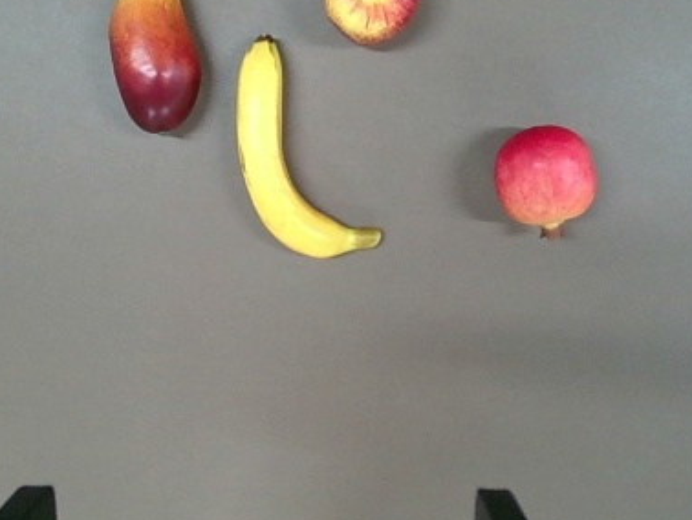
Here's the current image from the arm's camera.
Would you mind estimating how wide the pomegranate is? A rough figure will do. ~8 centimeters.
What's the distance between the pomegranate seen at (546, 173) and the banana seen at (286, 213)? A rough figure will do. ~20 centimeters.
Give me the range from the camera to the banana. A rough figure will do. ~58 centimeters.
